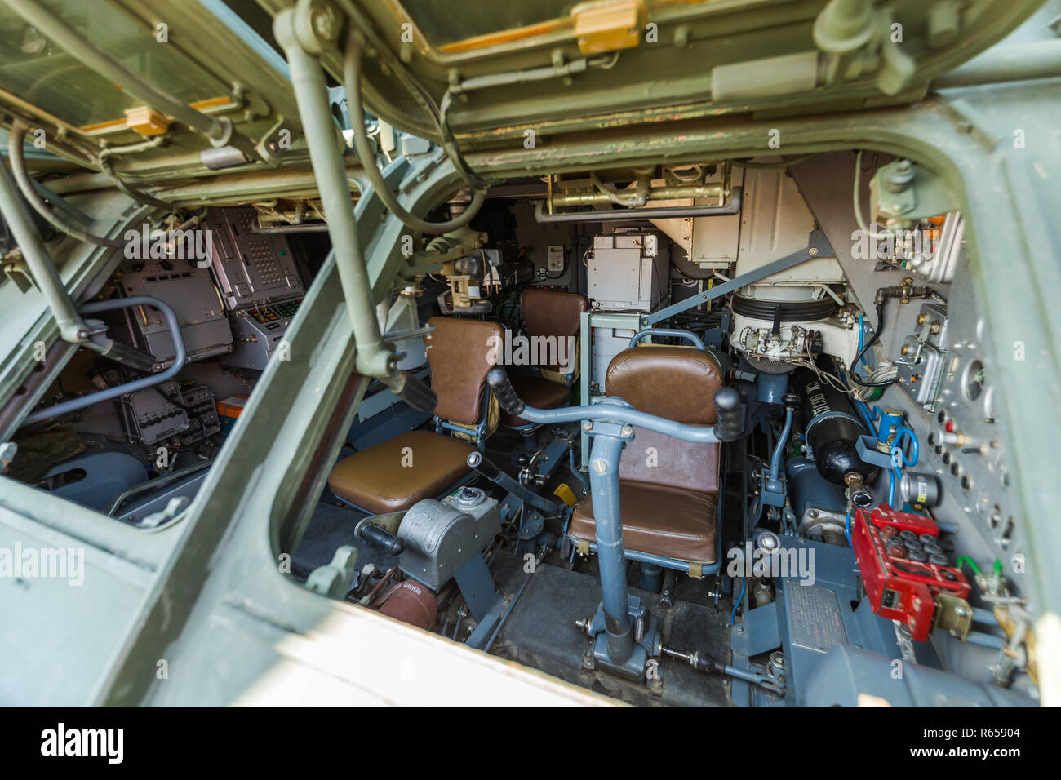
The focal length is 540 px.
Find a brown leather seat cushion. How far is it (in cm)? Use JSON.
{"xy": [658, 521], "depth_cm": 159.9}
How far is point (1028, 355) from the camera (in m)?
0.730
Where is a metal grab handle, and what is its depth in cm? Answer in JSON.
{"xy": [626, 413], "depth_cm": 122.7}
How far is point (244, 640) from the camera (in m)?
0.832
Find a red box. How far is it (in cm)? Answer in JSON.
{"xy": [901, 573], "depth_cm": 99.5}
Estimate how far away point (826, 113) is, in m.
0.927
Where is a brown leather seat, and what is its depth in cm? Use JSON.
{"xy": [662, 459], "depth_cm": 189.0}
